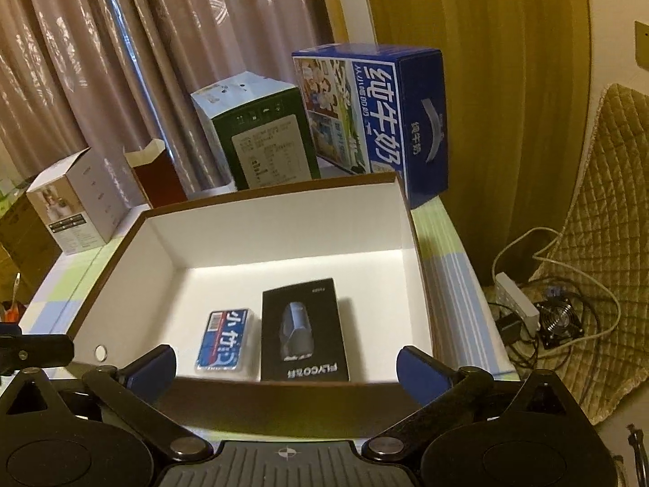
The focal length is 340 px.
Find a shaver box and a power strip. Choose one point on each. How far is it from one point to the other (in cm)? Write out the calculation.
Shaver box: at (303, 347), depth: about 30.7 cm
Power strip: at (509, 296), depth: about 59.1 cm
Gap in the image plane: about 44.7 cm
Depth gap = 59.1 - 30.7 = 28.4 cm
Straight-line distance = sqrt(gap in the image plane^2 + depth gap^2) = sqrt(44.7^2 + 28.4^2) = 53.0 cm
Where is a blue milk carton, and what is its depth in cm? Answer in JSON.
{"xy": [373, 102], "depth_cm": 41.9}
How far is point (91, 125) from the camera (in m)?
1.315
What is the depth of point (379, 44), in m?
0.441
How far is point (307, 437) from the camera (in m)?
0.282
